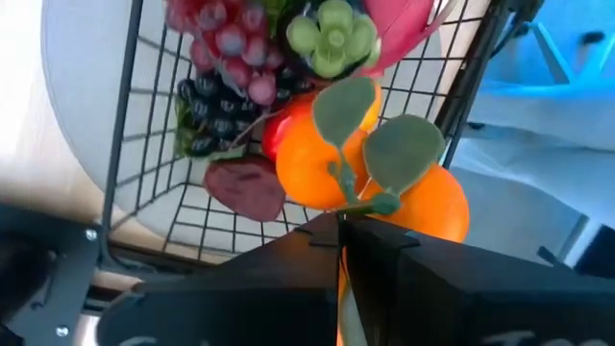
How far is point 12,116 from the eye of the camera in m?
0.258

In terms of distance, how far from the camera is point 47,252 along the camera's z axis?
27.1 cm

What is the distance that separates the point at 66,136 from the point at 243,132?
16.3cm

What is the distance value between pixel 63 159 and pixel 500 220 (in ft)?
5.833

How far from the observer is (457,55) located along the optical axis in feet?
1.168

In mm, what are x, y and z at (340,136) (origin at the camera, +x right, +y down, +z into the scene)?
(12, -15, 118)

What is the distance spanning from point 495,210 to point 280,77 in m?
1.638

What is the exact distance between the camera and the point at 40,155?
270 millimetres

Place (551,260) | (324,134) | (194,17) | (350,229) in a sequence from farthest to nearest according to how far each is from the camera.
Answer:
1. (551,260)
2. (194,17)
3. (324,134)
4. (350,229)

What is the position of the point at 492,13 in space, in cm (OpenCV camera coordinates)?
(20.6, -18.3, 34.7)

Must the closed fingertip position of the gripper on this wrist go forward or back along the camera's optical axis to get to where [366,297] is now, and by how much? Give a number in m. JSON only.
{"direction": "back", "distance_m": 0.034}

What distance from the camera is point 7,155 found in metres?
0.264

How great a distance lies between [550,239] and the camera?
1.696m

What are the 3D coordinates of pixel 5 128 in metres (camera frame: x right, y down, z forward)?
(-0.255, -0.040, 0.258)

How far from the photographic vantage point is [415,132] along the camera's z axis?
12.6 cm

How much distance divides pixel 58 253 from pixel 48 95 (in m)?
0.137

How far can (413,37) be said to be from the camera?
9.46 inches

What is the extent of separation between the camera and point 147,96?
280mm

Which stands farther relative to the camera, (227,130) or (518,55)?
(518,55)

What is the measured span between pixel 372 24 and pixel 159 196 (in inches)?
9.74

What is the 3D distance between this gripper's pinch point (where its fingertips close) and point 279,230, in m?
0.254

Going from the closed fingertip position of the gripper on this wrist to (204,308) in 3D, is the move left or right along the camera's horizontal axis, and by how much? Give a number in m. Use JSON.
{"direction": "left", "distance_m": 0.022}

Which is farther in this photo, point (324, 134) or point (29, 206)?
point (29, 206)

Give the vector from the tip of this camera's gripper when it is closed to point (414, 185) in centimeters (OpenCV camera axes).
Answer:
(3.0, -1.6, 1.0)

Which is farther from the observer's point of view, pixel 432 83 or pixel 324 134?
pixel 432 83

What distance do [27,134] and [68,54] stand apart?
7.8cm

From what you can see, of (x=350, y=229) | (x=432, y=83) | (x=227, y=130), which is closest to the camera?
(x=350, y=229)
